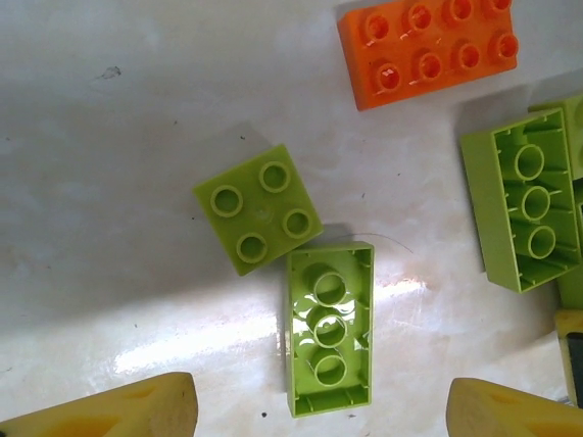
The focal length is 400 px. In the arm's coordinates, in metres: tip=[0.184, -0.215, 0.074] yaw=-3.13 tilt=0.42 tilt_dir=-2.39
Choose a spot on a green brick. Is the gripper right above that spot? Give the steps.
Green brick: pixel (330, 278)
Spot straight below the gripper: (271, 311)
Offset right in the picture ~ 0.019 m
Offset up in the picture ~ 0.015 m
Picture right, in the arm's axes = (cos(yaw), sin(yaw)) = (cos(-3.13), sin(-3.13)) = (-1.000, -0.012)
Picture up, in the arm's axes = (-sin(yaw), cos(yaw)) = (0.012, -1.000)
Move = offset right * picture right + offset up * picture up = 0.019 * (-1.000, -0.012) + 0.015 * (0.012, -1.000) = (-0.019, -0.015) m
Target = tip + move = (0.184, -0.215) + (-0.019, -0.015) = (0.165, -0.230) m
Distance to move = sqrt((-0.019)**2 + (-0.015)**2) = 0.024 m
Lined up (within 0.02 m)? 0.024 >= 0.02, so no
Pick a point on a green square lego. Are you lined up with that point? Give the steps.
Green square lego: pixel (257, 204)
Spot straight below the gripper: (271, 311)
Offset right in the picture ~ -0.008 m
Offset up in the picture ~ 0.042 m
Picture right, in the arm's axes = (cos(yaw), sin(yaw)) = (cos(-3.13), sin(-3.13)) = (-1.000, -0.012)
Picture up, in the arm's axes = (-sin(yaw), cos(yaw)) = (0.012, -1.000)
Move = offset right * picture right + offset up * picture up = -0.008 * (-1.000, -0.012) + 0.042 * (0.012, -1.000) = (0.009, -0.042) m
Target = tip + move = (0.184, -0.215) + (0.009, -0.042) = (0.193, -0.257) m
Distance to move = sqrt(0.009**2 + (-0.042)**2) = 0.043 m
Lined up (within 0.02 m)? 0.043 >= 0.02, so no
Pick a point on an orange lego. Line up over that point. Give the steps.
Orange lego: pixel (406, 50)
Spot straight below the gripper: (271, 311)
Offset right in the picture ~ 0.046 m
Offset up in the picture ~ 0.093 m
Picture right, in the arm's axes = (cos(yaw), sin(yaw)) = (cos(-3.13), sin(-3.13)) = (-1.000, -0.012)
Picture up, in the arm's axes = (-sin(yaw), cos(yaw)) = (0.012, -1.000)
Move = offset right * picture right + offset up * picture up = 0.046 * (-1.000, -0.012) + 0.093 * (0.012, -1.000) = (-0.045, -0.094) m
Target = tip + move = (0.184, -0.215) + (-0.045, -0.094) = (0.139, -0.309) m
Distance to move = sqrt((-0.045)**2 + (-0.094)**2) = 0.104 m
Lined up before the move (within 0.02 m)? 0.104 >= 0.02, so no
